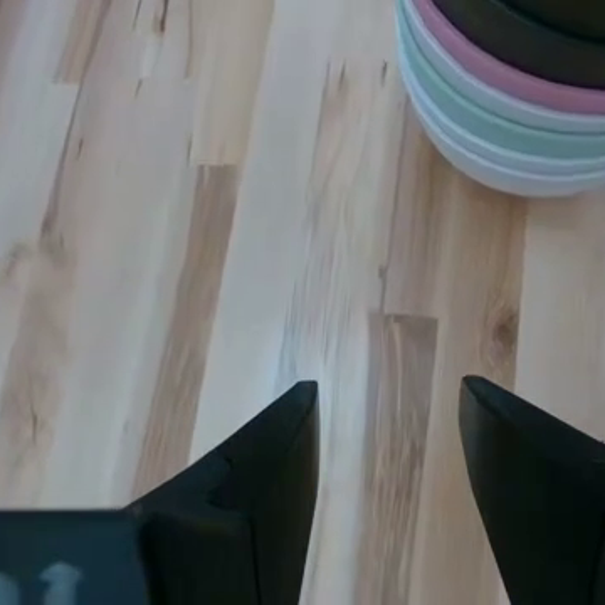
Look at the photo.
The Euclidean distance from the gripper fingertips to the black bowl @ [568, 59] is 13 centimeters.
